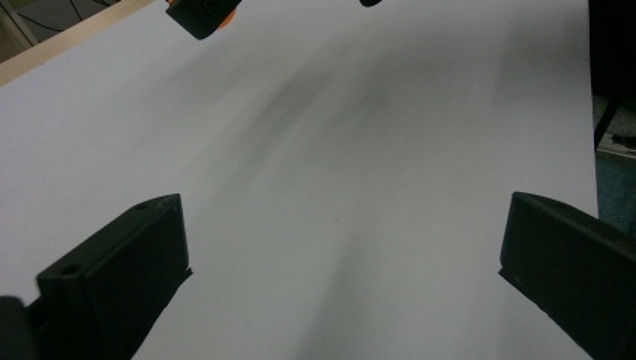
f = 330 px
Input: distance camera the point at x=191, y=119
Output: That's 10.8 inches.
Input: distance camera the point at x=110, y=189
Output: That's 9.0 inches.
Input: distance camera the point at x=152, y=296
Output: That's 2.9 inches.
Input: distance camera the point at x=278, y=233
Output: That's 8.0 inches.
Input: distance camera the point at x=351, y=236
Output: That's 7.9 inches.
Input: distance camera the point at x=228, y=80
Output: That's 12.2 inches.
